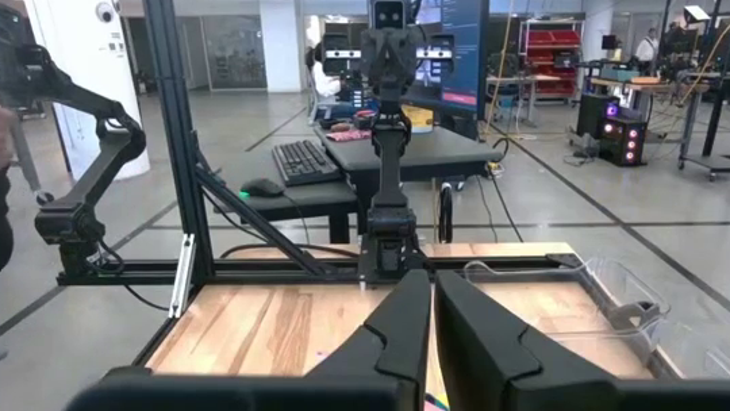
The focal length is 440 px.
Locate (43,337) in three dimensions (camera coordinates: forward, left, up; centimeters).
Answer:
(201.9, 141.8, -58.5)

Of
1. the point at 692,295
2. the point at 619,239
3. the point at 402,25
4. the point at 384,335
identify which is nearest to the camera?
the point at 384,335

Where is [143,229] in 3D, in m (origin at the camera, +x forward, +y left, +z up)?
(3.088, 1.501, -0.163)

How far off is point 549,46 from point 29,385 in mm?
5949

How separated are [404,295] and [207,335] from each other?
2.285 ft

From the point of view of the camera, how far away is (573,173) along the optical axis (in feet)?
14.10

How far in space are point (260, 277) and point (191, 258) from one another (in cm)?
12.7

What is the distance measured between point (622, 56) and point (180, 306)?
19.447 feet

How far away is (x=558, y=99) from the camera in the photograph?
19.710 ft

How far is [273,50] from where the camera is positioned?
5912mm

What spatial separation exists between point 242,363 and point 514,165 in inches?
172.23

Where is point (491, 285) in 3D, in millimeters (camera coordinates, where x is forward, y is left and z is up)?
(822, -241, -153)

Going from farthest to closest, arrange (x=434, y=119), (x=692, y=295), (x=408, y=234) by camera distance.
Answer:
(x=692, y=295) > (x=434, y=119) > (x=408, y=234)

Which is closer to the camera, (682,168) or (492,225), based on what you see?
(492,225)

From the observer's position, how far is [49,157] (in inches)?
169.32

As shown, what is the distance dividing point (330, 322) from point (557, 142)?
5.38 meters

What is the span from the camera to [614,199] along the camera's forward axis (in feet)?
11.93

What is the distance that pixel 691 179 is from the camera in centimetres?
408.3

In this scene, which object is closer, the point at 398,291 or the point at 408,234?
the point at 398,291

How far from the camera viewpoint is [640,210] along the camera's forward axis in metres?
3.40

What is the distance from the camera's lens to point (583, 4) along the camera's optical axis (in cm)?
532.1

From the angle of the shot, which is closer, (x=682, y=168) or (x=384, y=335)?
(x=384, y=335)

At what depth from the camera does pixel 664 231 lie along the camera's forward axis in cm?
301.6
